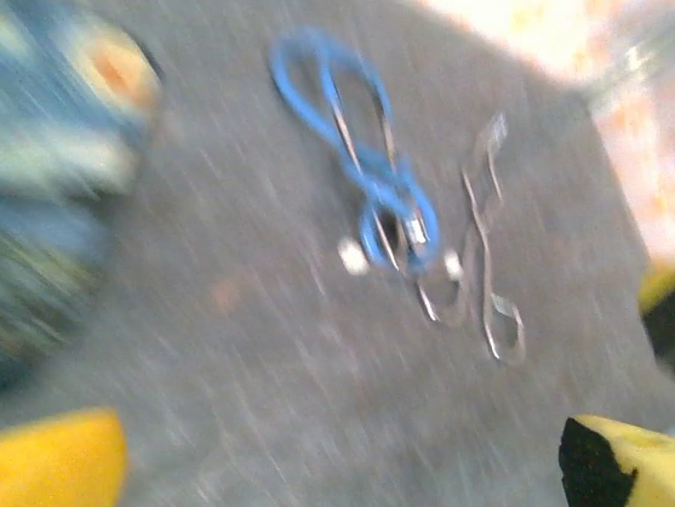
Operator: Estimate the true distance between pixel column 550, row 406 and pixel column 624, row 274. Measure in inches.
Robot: Looks like 10.0 in.
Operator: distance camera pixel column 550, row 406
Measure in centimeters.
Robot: Roughly 36.4 cm.
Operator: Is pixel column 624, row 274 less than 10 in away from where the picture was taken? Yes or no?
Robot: no
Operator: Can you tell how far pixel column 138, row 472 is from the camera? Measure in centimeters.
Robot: Roughly 19.1 cm.
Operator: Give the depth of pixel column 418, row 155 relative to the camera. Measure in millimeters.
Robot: Approximately 399 mm.
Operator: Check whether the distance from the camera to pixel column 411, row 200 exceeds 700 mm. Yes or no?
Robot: no
